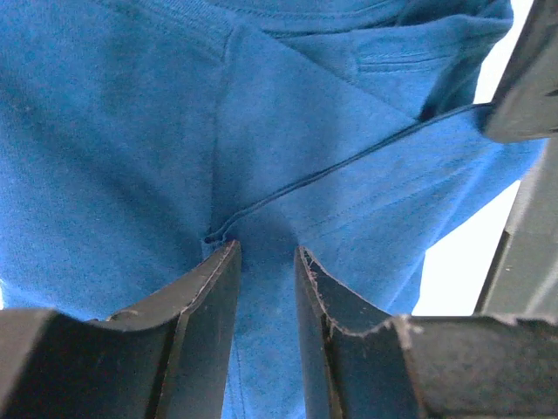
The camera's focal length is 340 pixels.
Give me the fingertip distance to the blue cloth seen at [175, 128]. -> 6.3 centimeters.
